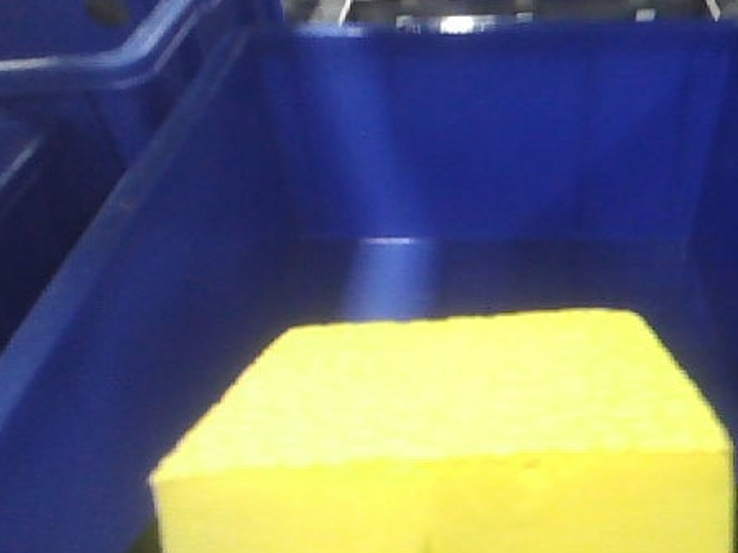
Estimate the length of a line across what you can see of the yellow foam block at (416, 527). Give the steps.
Physical size ≈ 5.3 cm
Endpoints: (158, 527), (733, 527)
Size in pixels = 733 - 158 = 575 px
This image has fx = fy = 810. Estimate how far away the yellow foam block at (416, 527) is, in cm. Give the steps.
Depth = focal length × physical size / size in pixels = 810 × 5.3 / 575 = 7.5 cm
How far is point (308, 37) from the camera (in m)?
0.555
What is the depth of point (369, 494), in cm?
7.3
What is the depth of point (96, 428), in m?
0.342
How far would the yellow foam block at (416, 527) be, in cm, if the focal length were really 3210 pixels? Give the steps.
Depth = focal length × physical size / size in pixels = 3210 × 5.3 / 575 = 29.6 cm
